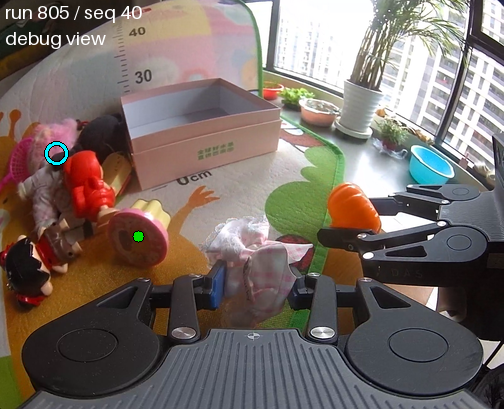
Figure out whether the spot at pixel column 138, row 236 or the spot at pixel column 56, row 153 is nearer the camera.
The spot at pixel column 138, row 236

